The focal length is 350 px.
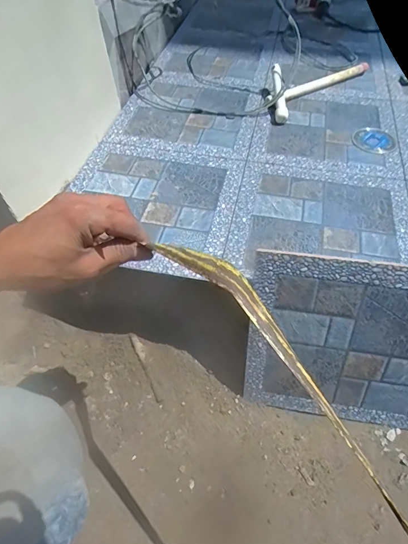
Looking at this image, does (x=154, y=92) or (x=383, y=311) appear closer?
(x=383, y=311)

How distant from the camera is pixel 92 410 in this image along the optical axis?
594 mm

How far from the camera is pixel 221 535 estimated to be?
0.497 metres

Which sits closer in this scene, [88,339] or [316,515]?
[316,515]

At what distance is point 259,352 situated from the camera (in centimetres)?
54.6

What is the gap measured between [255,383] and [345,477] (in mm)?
198

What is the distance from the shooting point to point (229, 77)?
89.9cm

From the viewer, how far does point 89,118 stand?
0.711 metres

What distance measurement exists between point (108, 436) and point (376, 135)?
2.534 ft

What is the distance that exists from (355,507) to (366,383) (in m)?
0.183

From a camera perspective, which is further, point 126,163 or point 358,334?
point 126,163

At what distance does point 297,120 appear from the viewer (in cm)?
76.2

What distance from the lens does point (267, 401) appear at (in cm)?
59.1

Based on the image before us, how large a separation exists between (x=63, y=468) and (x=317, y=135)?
2.377 feet

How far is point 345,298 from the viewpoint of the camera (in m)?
0.466

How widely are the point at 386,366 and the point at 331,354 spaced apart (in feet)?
0.268

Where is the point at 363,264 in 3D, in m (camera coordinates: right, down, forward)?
(0.203, -0.009, 0.435)

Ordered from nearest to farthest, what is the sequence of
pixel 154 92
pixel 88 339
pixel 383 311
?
pixel 383 311 < pixel 88 339 < pixel 154 92

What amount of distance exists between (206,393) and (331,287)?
0.293 metres

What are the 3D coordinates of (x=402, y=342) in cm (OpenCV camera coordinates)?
(27.8, 10.0, 47.6)

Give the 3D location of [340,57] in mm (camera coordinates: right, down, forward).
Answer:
(374, -584, 960)

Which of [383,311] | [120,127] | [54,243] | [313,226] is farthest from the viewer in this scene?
[120,127]

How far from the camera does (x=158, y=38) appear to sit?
0.965 metres
